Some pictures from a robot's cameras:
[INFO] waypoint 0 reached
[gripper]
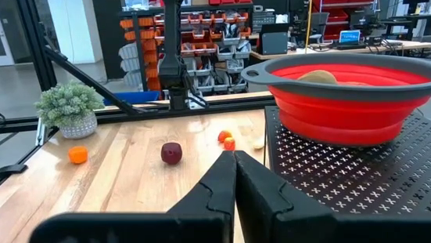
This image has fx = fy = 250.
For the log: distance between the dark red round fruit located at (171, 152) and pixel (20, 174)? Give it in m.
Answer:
0.327 metres or so.
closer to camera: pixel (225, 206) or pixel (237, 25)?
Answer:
Pixel (225, 206), I think.
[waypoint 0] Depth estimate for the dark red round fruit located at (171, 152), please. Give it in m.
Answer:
Roughly 0.519 metres.
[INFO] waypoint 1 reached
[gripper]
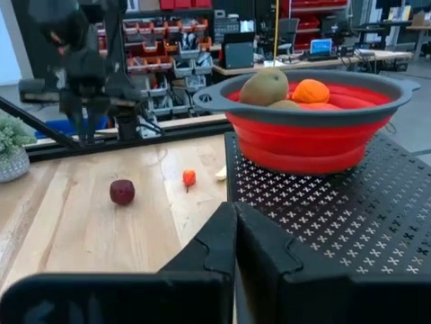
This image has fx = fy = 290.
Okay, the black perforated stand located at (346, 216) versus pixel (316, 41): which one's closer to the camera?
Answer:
The closer one is the black perforated stand located at (346, 216).
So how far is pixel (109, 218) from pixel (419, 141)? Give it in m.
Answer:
It comes to 3.272 metres.
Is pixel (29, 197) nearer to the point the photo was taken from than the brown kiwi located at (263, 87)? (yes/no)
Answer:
No.
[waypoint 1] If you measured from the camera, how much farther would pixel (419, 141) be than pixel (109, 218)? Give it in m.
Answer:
By about 2.416 metres.
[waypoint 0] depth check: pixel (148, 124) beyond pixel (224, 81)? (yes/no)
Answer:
No.
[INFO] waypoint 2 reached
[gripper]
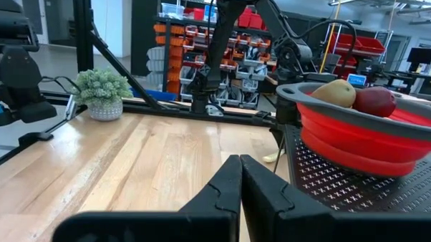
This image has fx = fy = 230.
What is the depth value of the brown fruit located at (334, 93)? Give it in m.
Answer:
0.315 metres, roughly.
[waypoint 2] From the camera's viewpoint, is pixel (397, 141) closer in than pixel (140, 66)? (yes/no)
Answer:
Yes.
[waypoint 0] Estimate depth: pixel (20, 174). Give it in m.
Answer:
Around 0.519 metres.
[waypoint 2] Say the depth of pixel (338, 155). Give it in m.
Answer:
Close to 0.276 metres.
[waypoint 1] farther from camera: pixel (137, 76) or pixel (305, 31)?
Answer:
Looks like pixel (305, 31).
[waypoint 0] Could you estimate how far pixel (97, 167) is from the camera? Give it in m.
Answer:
Pixel (97, 167) sits about 0.536 metres away.
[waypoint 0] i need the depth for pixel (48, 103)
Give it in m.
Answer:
0.601 metres, roughly.
